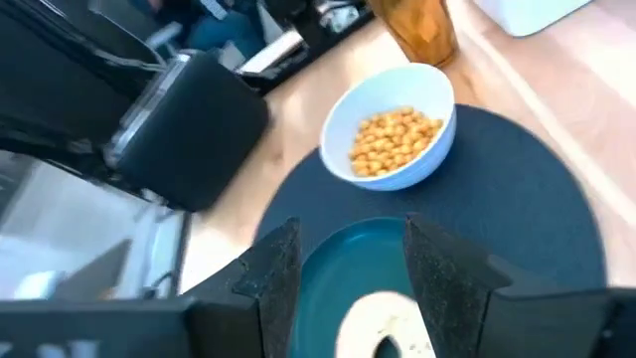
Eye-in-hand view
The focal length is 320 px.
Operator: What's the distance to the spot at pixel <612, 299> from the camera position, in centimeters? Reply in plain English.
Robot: In camera coordinates, the spot at pixel <612, 299> has a depth of 3.8 centimeters.
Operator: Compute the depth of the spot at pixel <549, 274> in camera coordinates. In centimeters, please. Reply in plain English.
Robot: In camera coordinates, the spot at pixel <549, 274> has a depth of 24.5 centimeters.
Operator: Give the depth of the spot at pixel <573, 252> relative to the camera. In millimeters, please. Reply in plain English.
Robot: Relative to the camera, the spot at pixel <573, 252> sits at a depth of 243 millimeters.
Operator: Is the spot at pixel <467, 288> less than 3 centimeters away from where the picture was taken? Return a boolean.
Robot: False
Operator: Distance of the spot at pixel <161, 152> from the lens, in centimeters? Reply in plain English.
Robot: The camera is separated from the spot at pixel <161, 152> by 49.6 centimeters.
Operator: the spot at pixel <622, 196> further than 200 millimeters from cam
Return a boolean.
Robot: True
